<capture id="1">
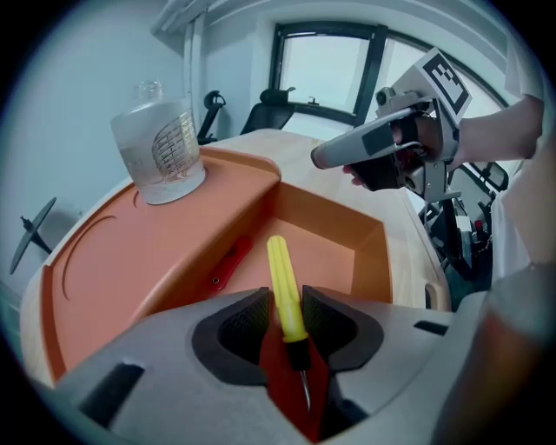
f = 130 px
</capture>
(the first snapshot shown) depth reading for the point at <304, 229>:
6.6 inches
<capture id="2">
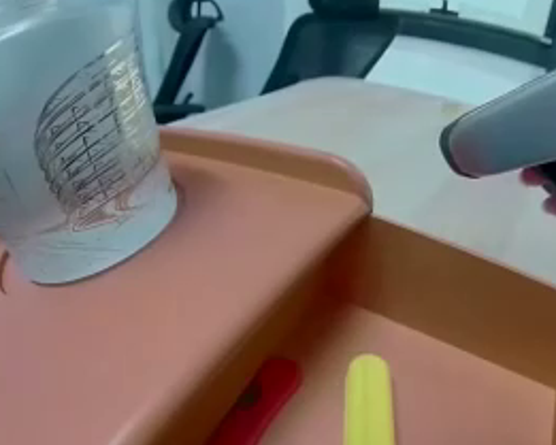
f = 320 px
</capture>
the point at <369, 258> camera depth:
5.4 inches
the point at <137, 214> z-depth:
4.2 inches
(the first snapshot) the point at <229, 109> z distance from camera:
41.8 inches
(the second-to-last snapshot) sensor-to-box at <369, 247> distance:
4.8 inches
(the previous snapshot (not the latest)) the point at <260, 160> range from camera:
5.0 inches
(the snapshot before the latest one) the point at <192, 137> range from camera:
3.2 inches
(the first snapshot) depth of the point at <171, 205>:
3.4 inches
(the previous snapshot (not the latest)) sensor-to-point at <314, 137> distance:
45.3 inches
